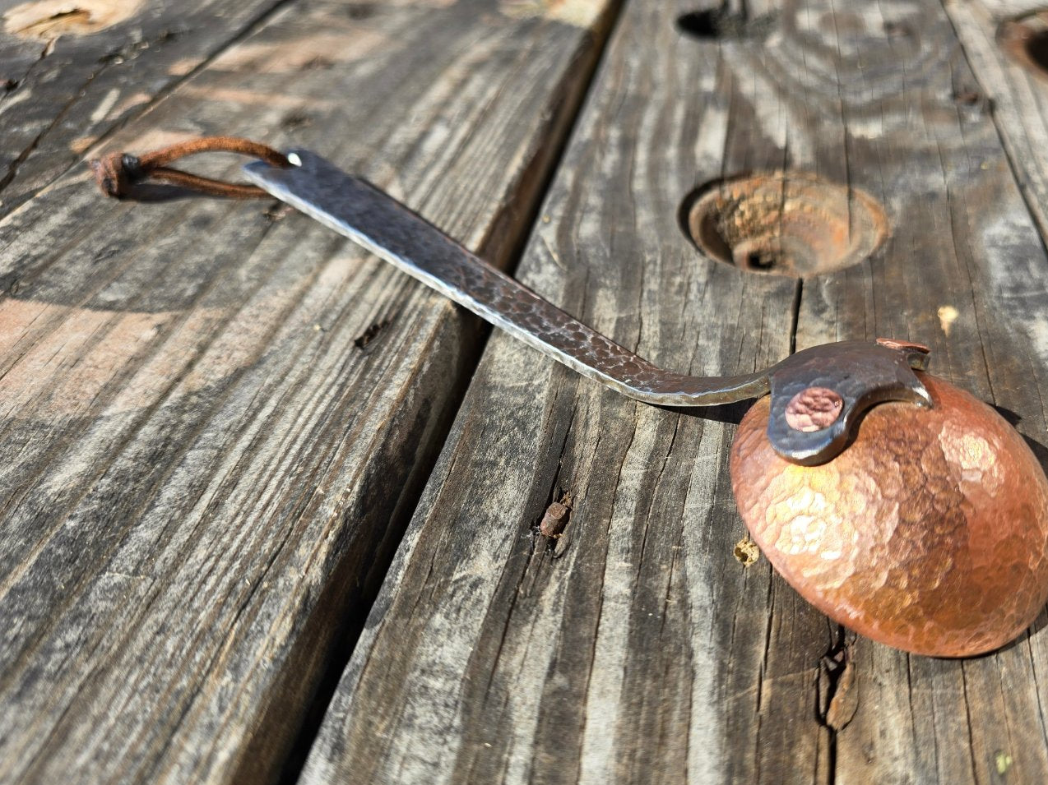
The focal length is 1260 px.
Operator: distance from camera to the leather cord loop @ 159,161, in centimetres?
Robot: approx. 33.3 centimetres
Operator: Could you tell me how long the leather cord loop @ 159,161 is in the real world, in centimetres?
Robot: approx. 5.1 centimetres
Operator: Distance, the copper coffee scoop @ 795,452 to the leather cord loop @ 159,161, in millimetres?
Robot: approx. 197 millimetres
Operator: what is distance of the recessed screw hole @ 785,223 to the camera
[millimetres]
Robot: approx. 367 millimetres
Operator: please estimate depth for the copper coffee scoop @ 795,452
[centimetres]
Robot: approx. 23.3 centimetres
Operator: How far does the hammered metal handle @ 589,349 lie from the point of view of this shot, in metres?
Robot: approx. 0.279 metres
